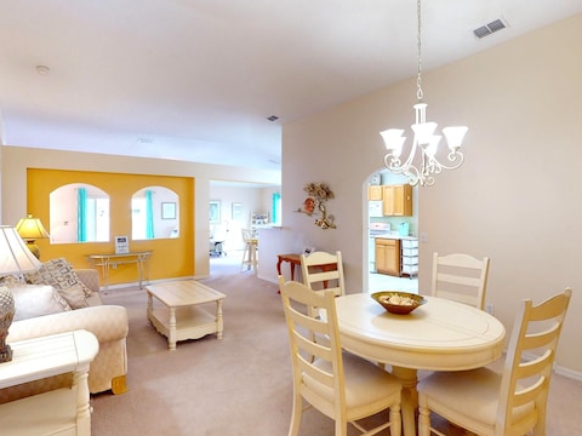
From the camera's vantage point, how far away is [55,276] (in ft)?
10.1

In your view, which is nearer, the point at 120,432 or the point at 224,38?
the point at 120,432

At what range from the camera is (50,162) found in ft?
17.6

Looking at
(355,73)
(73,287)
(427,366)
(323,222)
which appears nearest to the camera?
(427,366)

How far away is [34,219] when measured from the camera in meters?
4.26

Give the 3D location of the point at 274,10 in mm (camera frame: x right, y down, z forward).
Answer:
(-126, -1601, 2556)

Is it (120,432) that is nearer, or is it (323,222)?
(120,432)

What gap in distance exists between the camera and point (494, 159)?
10.2 feet

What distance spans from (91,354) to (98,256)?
4.51 m

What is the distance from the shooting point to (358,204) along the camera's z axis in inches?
176

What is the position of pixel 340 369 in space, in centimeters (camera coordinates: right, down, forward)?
(23, 70, 157)

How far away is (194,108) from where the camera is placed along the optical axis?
4.85m

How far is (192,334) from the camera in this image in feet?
11.1

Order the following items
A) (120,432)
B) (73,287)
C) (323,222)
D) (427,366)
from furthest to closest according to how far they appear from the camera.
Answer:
1. (323,222)
2. (73,287)
3. (120,432)
4. (427,366)

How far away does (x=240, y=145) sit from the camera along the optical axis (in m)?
7.60

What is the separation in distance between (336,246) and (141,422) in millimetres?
3267

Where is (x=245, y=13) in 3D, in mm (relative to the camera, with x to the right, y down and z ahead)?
(-354, -1595, 2594)

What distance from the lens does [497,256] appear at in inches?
123

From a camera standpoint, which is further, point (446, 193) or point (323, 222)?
point (323, 222)

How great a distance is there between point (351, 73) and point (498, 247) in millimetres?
2344

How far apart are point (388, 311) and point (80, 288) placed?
271 centimetres

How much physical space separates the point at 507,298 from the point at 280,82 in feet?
10.7

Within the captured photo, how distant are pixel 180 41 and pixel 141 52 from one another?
0.48 metres
